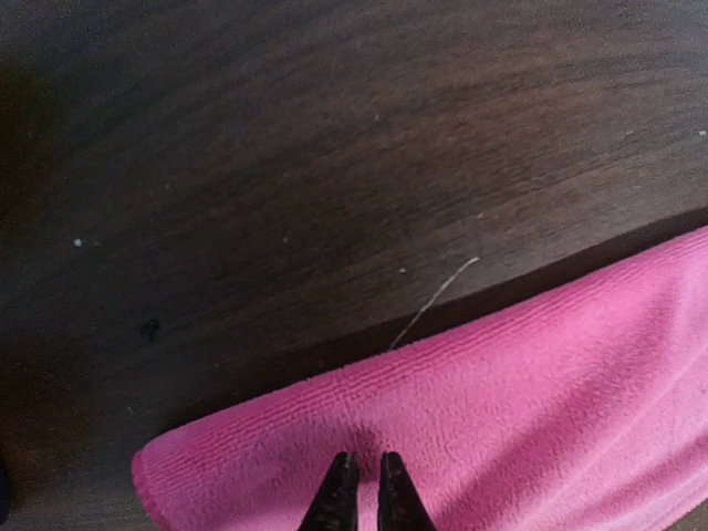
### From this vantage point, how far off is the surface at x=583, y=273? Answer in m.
0.104 metres, roughly.

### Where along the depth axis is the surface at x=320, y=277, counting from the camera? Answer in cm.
10.0 centimetres, roughly.

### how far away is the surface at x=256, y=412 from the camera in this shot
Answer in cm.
About 9.6 centimetres from the camera.

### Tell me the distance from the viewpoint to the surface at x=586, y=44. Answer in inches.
Roughly 3.9 inches.

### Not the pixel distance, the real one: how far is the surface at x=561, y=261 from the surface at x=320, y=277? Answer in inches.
Just about 2.9 inches.

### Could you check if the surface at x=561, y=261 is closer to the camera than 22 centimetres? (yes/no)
Yes

